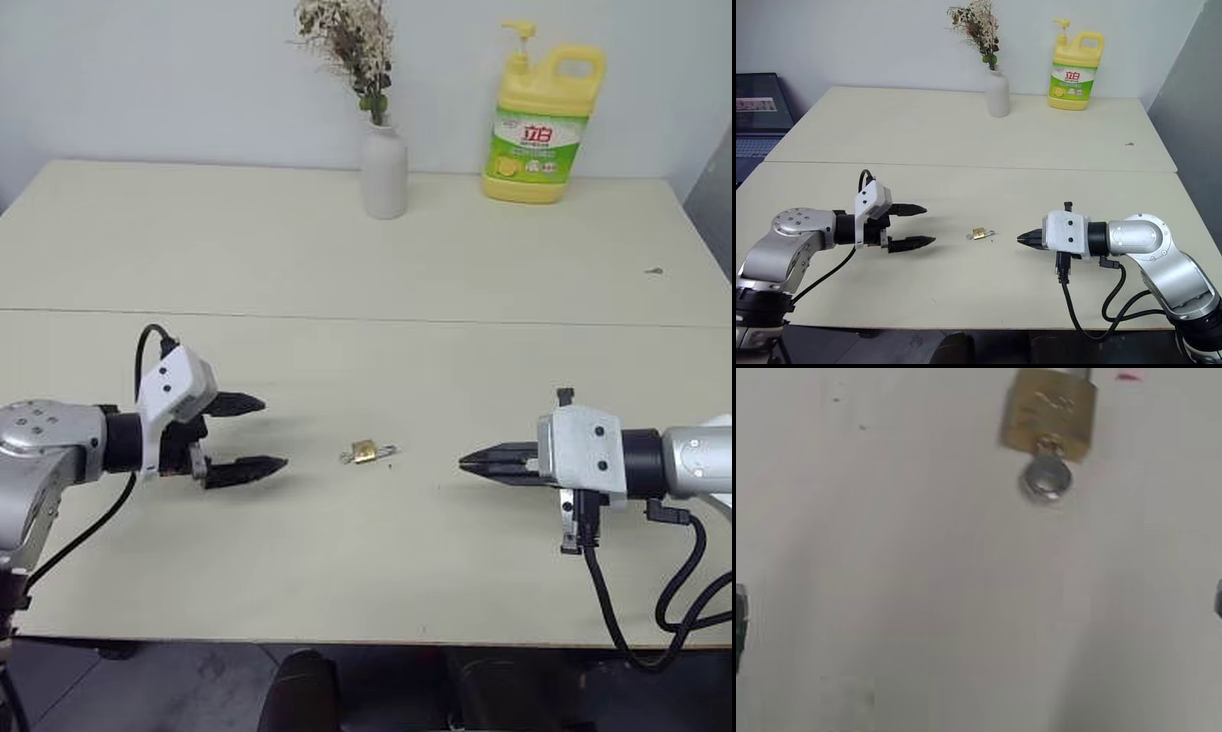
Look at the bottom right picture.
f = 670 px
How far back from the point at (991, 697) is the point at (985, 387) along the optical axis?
45 millimeters.

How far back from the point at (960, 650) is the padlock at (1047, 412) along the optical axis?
33 millimeters.

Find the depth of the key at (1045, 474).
184 millimeters.

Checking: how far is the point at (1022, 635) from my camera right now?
161 millimeters.

